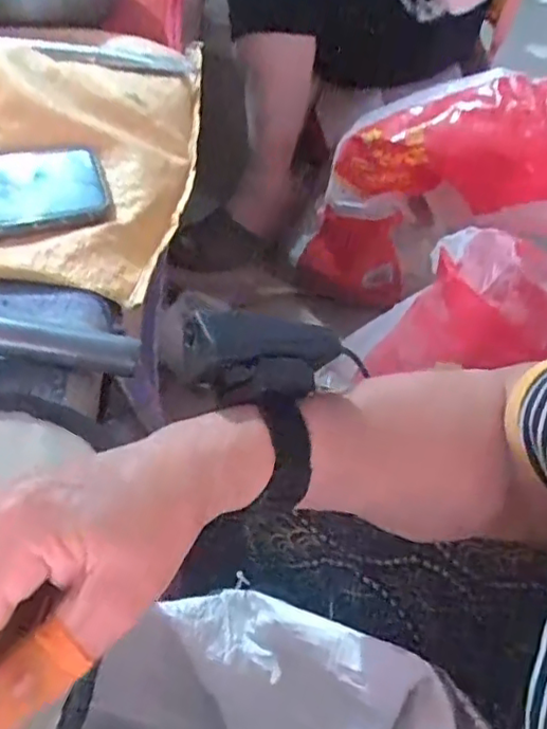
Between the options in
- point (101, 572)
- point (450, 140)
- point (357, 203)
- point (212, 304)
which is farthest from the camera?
point (212, 304)

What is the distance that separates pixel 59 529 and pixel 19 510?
1.5 cm

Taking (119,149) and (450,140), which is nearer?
(119,149)

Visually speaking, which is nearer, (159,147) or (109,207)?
(109,207)

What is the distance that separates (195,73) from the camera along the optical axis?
2.012 feet

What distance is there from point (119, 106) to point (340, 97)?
0.756 m

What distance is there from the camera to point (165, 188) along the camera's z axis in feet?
1.679

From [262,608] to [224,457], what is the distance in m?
0.180

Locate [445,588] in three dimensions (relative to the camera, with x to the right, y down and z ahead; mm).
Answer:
(98, 128, 371)

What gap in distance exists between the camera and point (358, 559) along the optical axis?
14.83 inches

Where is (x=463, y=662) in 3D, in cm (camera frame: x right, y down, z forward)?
(10.8, 16.9, 36.9)

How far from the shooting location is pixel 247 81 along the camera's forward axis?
3.249ft

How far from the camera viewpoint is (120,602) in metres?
0.209

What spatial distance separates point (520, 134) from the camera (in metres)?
0.772

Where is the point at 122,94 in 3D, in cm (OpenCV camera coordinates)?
(-13.2, -23.5, 55.0)

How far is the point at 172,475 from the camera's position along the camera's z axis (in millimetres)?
237

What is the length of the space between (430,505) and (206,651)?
0.484 ft

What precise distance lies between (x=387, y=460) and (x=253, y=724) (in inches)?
7.17

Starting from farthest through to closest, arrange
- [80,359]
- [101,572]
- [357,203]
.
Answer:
[357,203] > [80,359] > [101,572]

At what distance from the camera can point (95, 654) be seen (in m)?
0.204

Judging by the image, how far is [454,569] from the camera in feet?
1.218

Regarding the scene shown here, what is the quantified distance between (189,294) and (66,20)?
536 millimetres

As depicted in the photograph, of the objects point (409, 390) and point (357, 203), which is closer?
point (409, 390)
